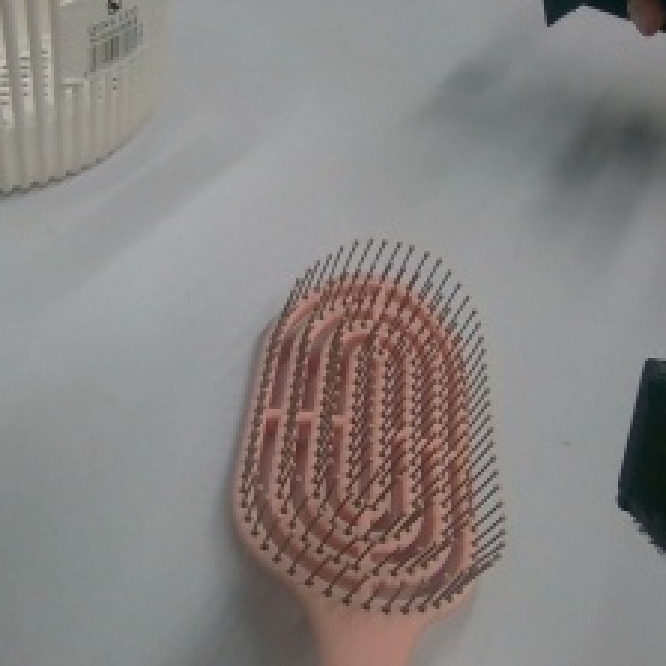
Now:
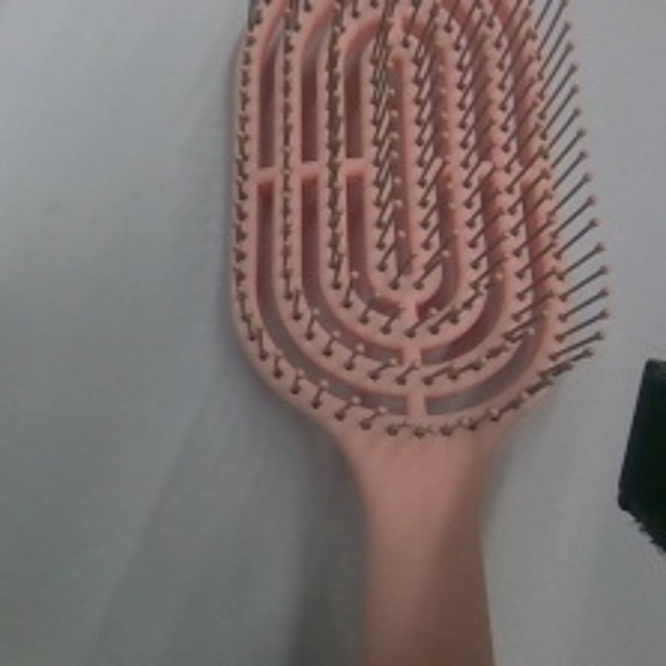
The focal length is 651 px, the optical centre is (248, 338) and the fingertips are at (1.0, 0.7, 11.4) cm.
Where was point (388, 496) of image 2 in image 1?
[338, 653]
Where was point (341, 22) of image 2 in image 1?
[342, 329]
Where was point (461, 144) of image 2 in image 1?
[411, 424]
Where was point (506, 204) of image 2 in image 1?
[438, 471]
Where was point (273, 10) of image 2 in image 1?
[298, 311]
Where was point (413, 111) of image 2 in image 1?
[381, 395]
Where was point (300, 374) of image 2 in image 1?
[281, 550]
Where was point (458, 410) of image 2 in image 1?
[397, 599]
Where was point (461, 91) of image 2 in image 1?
[413, 391]
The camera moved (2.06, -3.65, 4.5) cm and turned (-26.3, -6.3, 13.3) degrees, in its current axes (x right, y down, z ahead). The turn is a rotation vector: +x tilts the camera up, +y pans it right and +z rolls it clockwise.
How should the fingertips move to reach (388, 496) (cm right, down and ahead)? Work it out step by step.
Same point in image 1: (338, 653)
Lens distortion: small
Corrected for the turn = (338, 653) rotated by (26.3, 6.3, -13.3) degrees = (433, 304)
Parallax in y = 304 - 496 = -192 px
Pixels from centre = 304 - 338 = -34 px
Depth = (focal length · move down - pixels from centre · move ahead) / parallax = (651 · (-3.65) - (-34) · 4.5) / (-192) = (-2376.15 - (-153)) / (-192) = -2223.15 / (-192) = 11.6 cm
Right of the camera = (x - centre x) · depth / focal length = (388 - 248) · 11.6 / 651 = 2.5 cm
Down from the camera = (y - centre y) · depth / focal length = (496 - 338) · 11.6 / 651 = 2.8 cm
Offset = (right, down, depth) - fingertips = (2.5, 2.8, 11.6) - (1.0, 0.7, 11.4) = (1.5, 2.1, 0.2) cm
Would the fingertips close on that exact spot? no
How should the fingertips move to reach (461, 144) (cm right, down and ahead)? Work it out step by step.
Same point in image 1: (411, 424)
Lens distortion: small
Corrected for the turn = (411, 424) rotated by (26.3, 6.3, -13.3) degrees = (483, 62)
Parallax in y = 62 - 144 = -82 px
Pixels from centre = 62 - 338 = -276 px
Depth = (focal length · move down - pixels from centre · move ahead) / parallax = (651 · (-3.65) - (-276) · 4.5) / (-82) = (-2376.15 - (-1242)) / (-82) = -1134.15 / (-82) = 13.8 cm
Right of the camera = (x - centre x) · depth / focal length = (461 - 248) · 13.8 / 651 = 4.5 cm
Down from the camera = (y - centre y) · depth / focal length = (144 - 338) · 13.8 / 651 = -4.1 cm
Offset = (right, down, depth) - fingertips = (4.5, -4.1, 13.8) - (1.0, 0.7, 11.4) = (3.5, -4.8, 2.4) cm
Would the fingertips close on that exact spot? no
